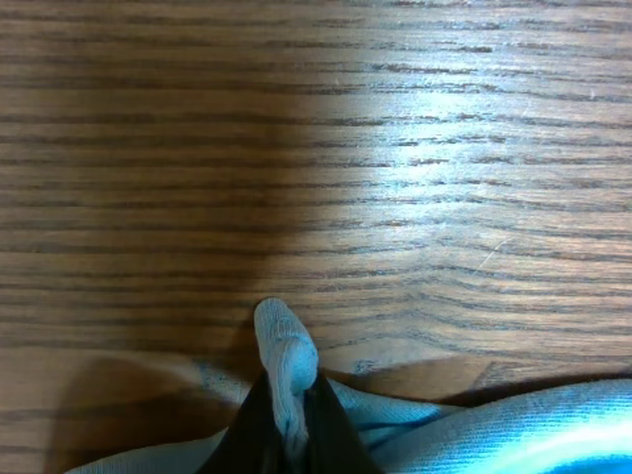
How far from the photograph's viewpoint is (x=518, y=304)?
9.4 centimetres

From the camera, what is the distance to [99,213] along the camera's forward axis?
0.087 meters

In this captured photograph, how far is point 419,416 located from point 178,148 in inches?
3.09

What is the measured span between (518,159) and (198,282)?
7.0 centimetres

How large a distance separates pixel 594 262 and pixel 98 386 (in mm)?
113

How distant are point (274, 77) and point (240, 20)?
0.47 inches

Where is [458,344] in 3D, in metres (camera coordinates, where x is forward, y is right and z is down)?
(0.096, 0.031, 0.024)

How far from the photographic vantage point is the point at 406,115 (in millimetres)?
84

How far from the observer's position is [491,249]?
0.298 ft

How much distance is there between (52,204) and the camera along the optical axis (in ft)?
0.283

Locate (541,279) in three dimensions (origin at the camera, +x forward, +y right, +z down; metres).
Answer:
(0.093, 0.048, 0.009)

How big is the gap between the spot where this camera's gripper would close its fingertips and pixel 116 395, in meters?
0.041

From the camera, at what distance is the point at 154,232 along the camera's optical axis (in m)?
0.088

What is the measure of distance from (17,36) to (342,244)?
0.075 meters

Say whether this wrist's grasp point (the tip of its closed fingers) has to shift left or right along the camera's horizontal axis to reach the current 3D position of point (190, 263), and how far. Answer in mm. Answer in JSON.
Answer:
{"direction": "left", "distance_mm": 21}

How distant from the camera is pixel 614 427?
0.095 m

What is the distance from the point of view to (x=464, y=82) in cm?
8.3

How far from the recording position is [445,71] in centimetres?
8.2

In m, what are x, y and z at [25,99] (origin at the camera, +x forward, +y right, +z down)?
(0.081, -0.057, -0.027)

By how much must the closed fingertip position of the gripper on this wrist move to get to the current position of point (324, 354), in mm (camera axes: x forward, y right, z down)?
(1, 7, -8)
